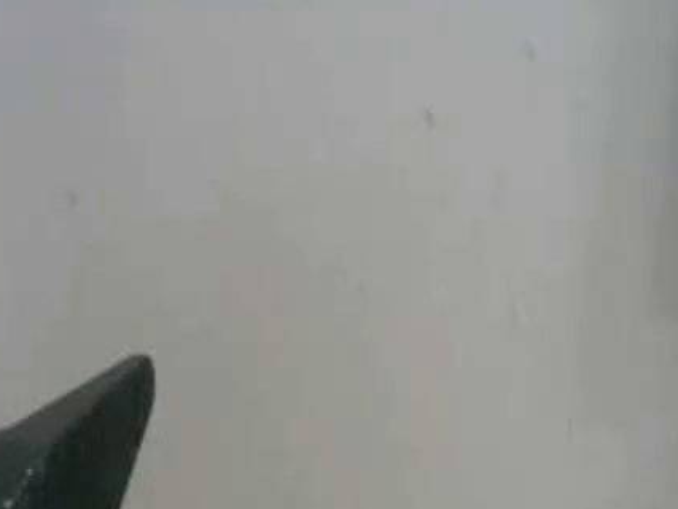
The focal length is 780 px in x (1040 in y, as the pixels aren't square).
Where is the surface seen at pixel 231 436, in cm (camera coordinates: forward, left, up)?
(58.6, 8.0, -10.3)

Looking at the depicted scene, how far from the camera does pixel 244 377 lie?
1.884 ft

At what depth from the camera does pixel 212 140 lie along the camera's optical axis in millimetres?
545

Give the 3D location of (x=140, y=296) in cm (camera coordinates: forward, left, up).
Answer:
(58.0, 14.2, -2.4)

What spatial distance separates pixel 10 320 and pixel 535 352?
0.389m

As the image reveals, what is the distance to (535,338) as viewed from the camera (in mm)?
523

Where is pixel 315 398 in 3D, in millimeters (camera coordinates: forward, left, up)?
(566, 16, -79)

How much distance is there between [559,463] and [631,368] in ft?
0.238

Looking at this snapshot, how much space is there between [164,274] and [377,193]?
0.162 m

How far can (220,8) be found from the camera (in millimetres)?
526

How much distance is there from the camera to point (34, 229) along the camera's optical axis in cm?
58.7

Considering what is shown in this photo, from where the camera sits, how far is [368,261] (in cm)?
53.8

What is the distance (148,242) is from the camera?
57.0 centimetres

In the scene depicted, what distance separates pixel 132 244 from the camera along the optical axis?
1.879 ft

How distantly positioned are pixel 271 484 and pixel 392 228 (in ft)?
0.585

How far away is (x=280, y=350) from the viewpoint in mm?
564

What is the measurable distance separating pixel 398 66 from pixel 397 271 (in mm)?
102

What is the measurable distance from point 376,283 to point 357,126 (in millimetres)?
81
